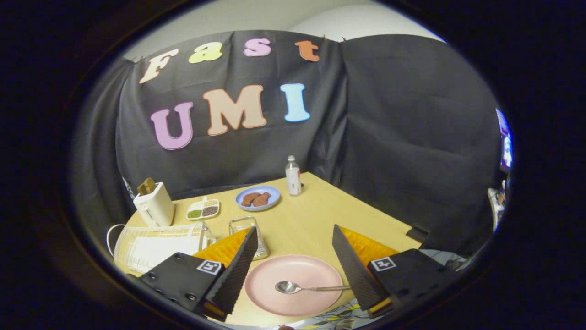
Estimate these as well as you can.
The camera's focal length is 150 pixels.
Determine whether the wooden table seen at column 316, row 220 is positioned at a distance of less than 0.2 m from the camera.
no

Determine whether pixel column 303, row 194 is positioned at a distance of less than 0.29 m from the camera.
no

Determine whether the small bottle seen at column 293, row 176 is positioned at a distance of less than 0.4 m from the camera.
no

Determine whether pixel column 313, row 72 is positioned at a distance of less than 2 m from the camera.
yes

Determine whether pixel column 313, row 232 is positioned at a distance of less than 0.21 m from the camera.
no

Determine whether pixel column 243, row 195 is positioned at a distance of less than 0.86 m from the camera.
yes

